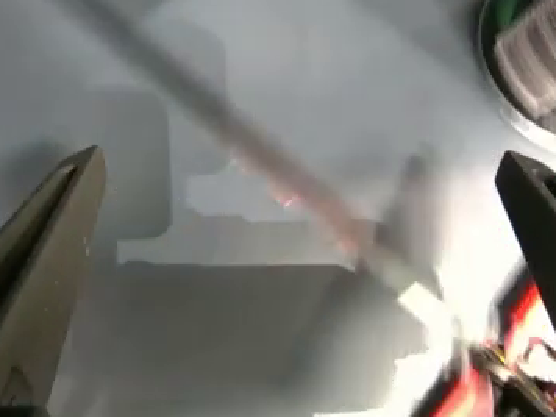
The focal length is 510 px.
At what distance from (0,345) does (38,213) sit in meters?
0.033

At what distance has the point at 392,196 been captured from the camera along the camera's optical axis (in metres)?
0.162

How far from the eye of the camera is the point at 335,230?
0.159m

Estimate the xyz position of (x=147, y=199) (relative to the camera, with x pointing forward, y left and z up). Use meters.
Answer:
(0.157, 0.040, 0.003)

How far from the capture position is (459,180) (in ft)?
0.539

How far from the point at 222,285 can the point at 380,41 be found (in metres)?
0.096

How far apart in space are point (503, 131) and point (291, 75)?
72 mm

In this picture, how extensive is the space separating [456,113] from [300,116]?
0.169 ft

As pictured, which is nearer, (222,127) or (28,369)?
(28,369)

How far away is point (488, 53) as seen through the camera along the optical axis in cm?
17.0

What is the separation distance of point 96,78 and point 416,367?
0.439 ft

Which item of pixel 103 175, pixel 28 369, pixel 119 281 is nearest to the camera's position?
pixel 28 369

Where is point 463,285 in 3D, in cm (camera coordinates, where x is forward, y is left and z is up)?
(16.0, -5.7, -2.4)

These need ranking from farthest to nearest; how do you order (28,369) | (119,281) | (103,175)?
(119,281) > (103,175) > (28,369)

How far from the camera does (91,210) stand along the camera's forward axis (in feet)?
0.384

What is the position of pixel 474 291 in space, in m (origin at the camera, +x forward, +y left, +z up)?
(0.160, -0.060, -0.026)

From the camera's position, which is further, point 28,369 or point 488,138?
point 488,138

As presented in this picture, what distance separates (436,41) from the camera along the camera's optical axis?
6.81 inches

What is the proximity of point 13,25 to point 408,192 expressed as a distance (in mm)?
139

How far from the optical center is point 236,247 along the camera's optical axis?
15.6cm

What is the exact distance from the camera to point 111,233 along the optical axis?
154mm

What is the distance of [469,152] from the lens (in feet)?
0.545

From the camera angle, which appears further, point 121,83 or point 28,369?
point 121,83
